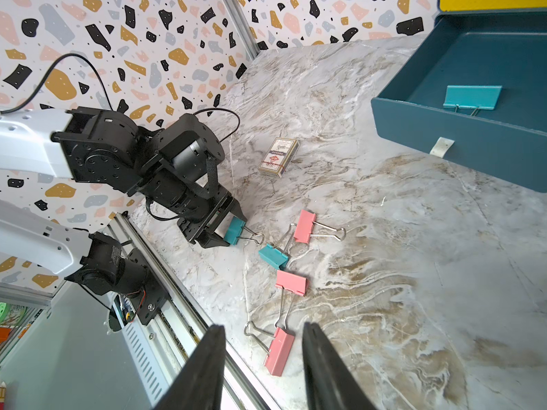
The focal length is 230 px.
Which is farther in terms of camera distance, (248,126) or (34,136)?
(248,126)

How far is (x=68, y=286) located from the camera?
2.076 feet

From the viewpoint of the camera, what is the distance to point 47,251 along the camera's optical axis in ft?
1.141

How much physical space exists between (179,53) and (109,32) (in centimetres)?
18.3

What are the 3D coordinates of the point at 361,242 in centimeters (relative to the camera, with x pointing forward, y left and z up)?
(35.1, -13.2, -5.3)

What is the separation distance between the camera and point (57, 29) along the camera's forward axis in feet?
1.676

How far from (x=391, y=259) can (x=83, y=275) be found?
0.505 m

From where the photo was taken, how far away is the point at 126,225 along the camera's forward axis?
658 millimetres

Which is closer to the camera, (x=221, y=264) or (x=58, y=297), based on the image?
(x=221, y=264)

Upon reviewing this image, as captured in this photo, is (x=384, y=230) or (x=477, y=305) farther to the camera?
(x=384, y=230)

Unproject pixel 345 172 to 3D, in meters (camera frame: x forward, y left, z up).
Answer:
(0.425, -0.131, 0.056)

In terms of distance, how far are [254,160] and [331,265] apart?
11.89 inches

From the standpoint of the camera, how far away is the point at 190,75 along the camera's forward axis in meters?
0.748

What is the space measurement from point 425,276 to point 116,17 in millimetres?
851

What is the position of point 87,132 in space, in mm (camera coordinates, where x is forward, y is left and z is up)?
(241, 201, 73)

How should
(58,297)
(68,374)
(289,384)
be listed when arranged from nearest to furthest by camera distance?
(289,384)
(68,374)
(58,297)

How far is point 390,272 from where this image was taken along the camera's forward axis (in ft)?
1.036

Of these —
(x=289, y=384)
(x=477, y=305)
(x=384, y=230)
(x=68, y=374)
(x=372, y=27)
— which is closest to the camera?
(x=477, y=305)

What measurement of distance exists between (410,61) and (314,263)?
28.9 cm

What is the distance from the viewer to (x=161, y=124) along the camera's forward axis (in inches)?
28.81

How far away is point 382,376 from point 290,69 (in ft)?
2.284

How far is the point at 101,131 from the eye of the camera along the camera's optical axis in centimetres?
24.8

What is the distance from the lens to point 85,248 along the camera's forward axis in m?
0.388
